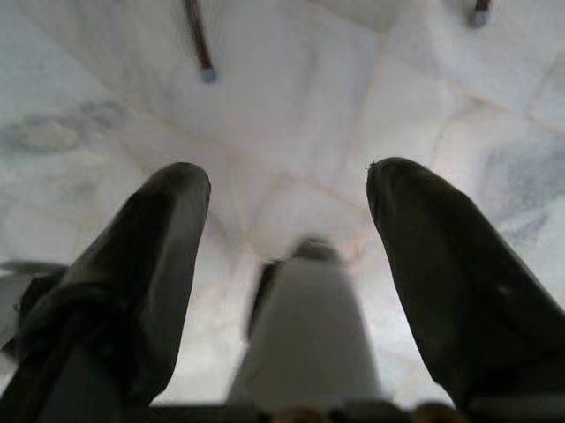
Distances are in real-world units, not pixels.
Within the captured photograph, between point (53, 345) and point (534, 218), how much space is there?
723 millimetres

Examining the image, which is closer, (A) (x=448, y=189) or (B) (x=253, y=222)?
(A) (x=448, y=189)

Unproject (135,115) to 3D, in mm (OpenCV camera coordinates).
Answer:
(-273, -168, 651)

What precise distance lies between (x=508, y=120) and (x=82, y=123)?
77.0 cm

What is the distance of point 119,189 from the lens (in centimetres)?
66.3

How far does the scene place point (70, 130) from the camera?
0.666 metres

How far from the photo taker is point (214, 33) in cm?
62.6

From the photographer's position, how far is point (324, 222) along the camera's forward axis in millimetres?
632

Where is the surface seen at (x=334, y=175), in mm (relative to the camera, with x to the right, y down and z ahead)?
(92, -52, 626)

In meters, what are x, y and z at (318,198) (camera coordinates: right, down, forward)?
(0.065, -0.011, 0.631)

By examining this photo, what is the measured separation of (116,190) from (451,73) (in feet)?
2.099

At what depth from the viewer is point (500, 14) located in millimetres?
583

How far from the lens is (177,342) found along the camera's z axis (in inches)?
3.60

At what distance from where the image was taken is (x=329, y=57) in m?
0.611

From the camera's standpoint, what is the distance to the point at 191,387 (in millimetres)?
675

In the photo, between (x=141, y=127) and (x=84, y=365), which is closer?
(x=84, y=365)

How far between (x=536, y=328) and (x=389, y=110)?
589 millimetres

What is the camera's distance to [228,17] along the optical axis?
622 mm

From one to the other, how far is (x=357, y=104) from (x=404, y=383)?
0.515m

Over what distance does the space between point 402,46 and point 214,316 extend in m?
0.593
